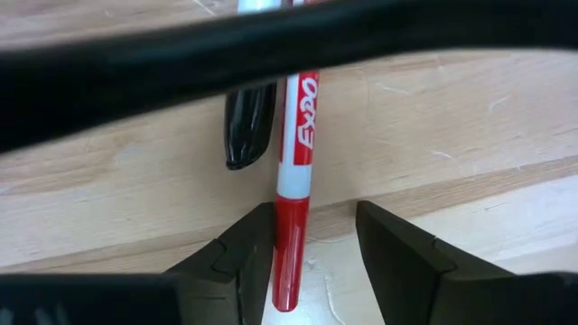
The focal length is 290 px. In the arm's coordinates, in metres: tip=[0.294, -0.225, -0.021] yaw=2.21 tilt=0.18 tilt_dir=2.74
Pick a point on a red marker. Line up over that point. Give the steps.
Red marker: pixel (295, 162)
Spot straight below the gripper: (318, 216)
Offset right in the image ≈ -0.011 m
Offset up in the image ≈ 0.026 m
Image right, in the arm's axes = (cos(yaw), sin(yaw)) = (cos(2.21), sin(2.21)) = (-0.597, 0.803)
Image up, in the arm's axes = (-sin(yaw), cos(yaw)) = (-0.803, -0.597)
Move = offset right × image right + offset up × image up = -0.011 × (-0.597, 0.803) + 0.026 × (-0.803, -0.597) = (-0.014, -0.024) m
New position = tip + move = (0.294, -0.225) + (-0.014, -0.024) = (0.280, -0.249) m
Distance to move = √((-0.014)² + (-0.024)²) = 0.028 m
Already lined up (within 0.02 m)? 0.028 ≥ 0.02, so no
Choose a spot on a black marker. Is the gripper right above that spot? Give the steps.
Black marker: pixel (248, 126)
Spot straight below the gripper: (318, 216)
Offset right in the image ≈ -0.025 m
Offset up in the image ≈ 0.036 m
Image right, in the arm's axes = (cos(yaw), sin(yaw)) = (cos(2.21), sin(2.21)) = (-0.597, 0.803)
Image up, in the arm's axes = (-sin(yaw), cos(yaw)) = (-0.803, -0.597)
Move = offset right × image right + offset up × image up = -0.025 × (-0.597, 0.803) + 0.036 × (-0.803, -0.597) = (-0.014, -0.042) m
New position = tip + move = (0.294, -0.225) + (-0.014, -0.042) = (0.280, -0.267) m
Distance to move = √((-0.014)² + (-0.042)²) = 0.044 m
Lined up (within 0.02 m)? 0.044 ≥ 0.02, so no
